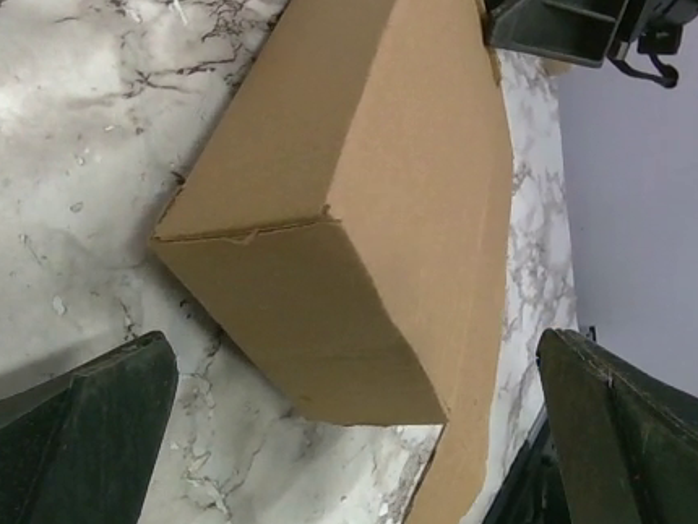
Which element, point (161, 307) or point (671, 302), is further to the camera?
point (671, 302)

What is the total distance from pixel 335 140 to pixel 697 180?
64.1 centimetres

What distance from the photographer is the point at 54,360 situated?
150 mm

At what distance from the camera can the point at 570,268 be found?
0.695 m

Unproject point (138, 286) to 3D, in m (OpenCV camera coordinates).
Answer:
(-0.056, 0.006, 0.173)

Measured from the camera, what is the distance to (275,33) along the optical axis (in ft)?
0.705

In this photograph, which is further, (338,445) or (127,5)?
(338,445)

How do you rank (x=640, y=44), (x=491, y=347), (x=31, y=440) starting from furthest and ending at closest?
(x=640, y=44) > (x=491, y=347) > (x=31, y=440)

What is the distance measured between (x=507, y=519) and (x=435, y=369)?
0.297 m

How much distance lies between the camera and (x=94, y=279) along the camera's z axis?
161 millimetres

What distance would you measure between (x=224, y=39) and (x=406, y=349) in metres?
0.115

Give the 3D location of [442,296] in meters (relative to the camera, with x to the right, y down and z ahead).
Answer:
(0.029, 0.011, 0.197)

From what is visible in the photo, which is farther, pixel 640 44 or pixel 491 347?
pixel 640 44

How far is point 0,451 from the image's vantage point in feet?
0.276

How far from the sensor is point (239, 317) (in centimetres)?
17.7

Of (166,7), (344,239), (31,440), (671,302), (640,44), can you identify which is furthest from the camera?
(671,302)

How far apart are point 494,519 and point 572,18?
318 mm

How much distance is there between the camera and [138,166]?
174mm

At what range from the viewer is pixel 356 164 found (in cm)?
15.2

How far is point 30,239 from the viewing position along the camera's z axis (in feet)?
0.481

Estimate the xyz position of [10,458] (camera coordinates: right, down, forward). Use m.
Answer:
(-0.045, 0.026, 0.086)

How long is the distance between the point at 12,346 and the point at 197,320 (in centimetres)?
5.7
